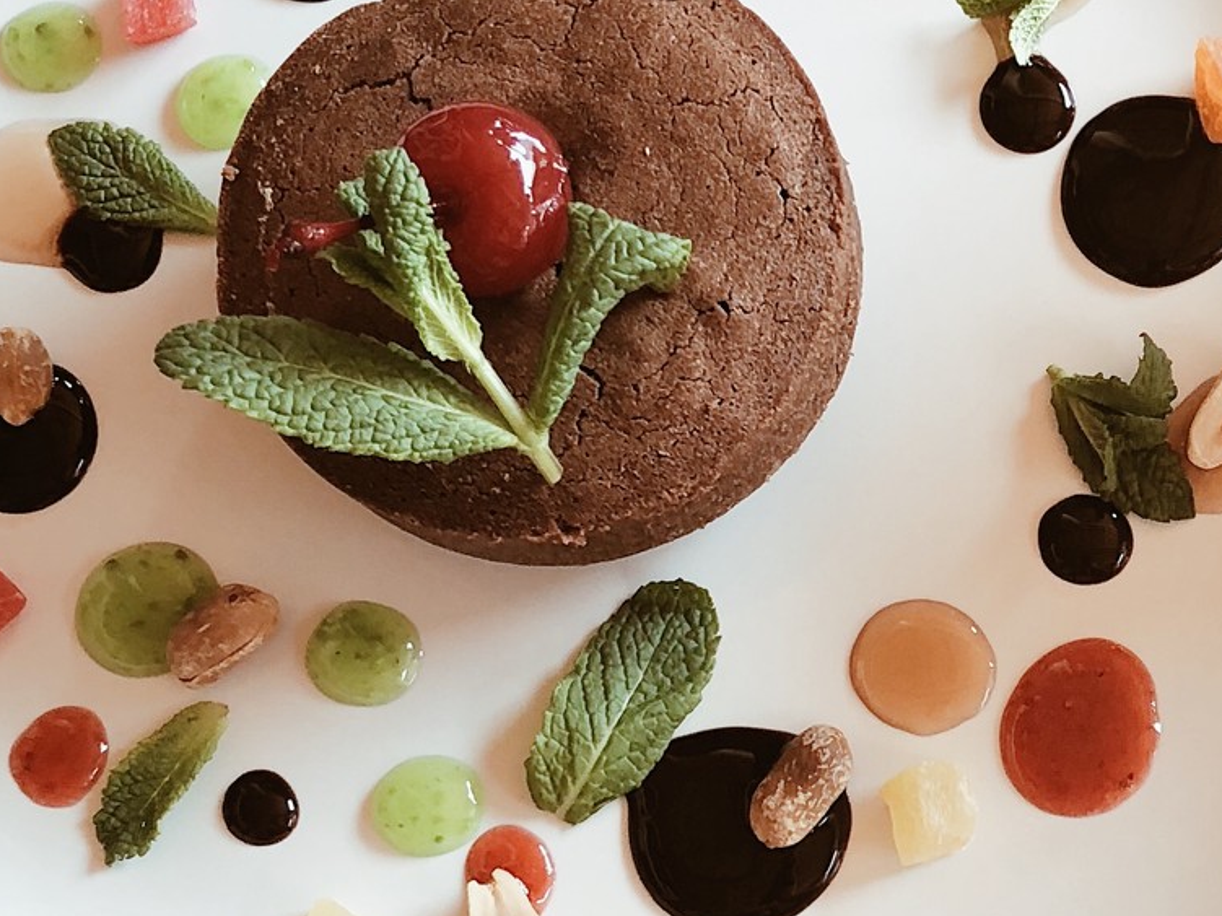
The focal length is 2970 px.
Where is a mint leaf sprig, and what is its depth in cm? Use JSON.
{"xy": [440, 311], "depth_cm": 36.0}
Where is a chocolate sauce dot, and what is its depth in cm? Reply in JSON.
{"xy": [723, 837], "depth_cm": 39.7}
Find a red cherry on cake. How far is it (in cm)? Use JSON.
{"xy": [495, 192], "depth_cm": 36.4}
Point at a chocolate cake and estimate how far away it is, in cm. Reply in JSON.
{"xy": [628, 155], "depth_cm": 38.4}
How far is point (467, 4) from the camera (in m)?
0.39
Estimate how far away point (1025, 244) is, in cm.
41.1
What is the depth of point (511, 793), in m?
0.40
